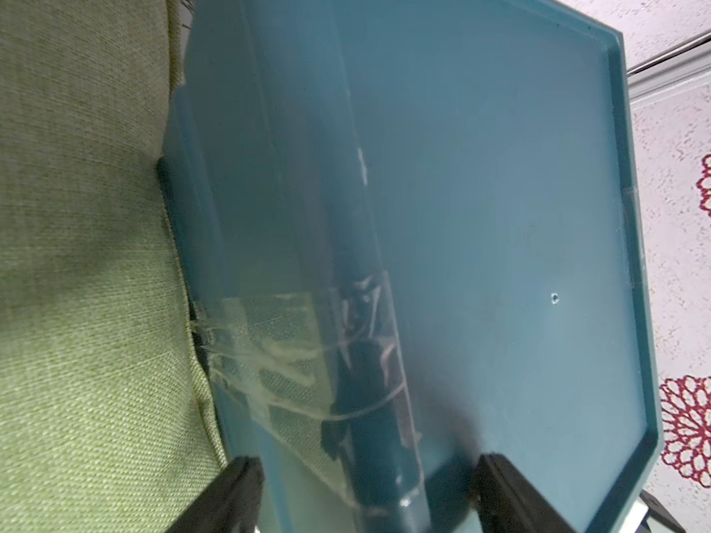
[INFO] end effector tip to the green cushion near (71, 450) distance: 115 mm.
